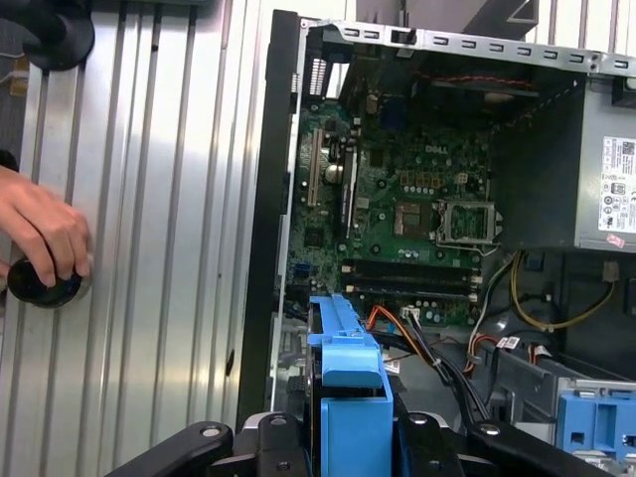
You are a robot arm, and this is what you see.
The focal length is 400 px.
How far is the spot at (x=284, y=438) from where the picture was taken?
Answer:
10.1 centimeters
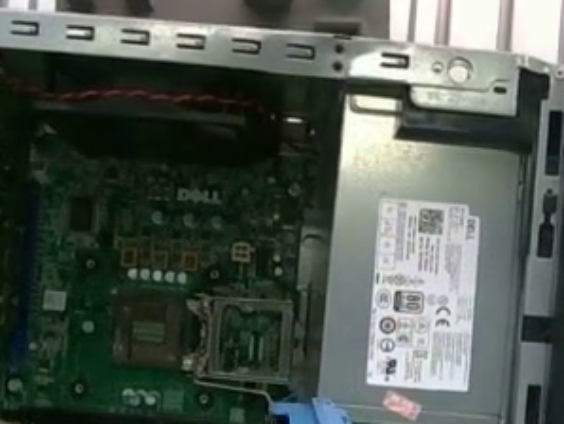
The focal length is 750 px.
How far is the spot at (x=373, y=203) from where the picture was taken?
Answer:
31.5 centimeters
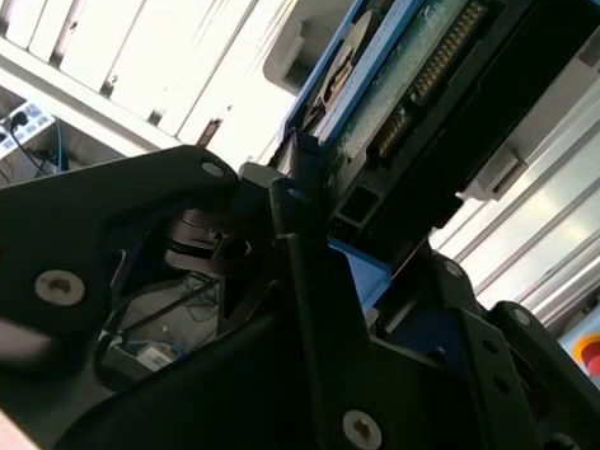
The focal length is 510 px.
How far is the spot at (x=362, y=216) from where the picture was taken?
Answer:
11.9 centimeters
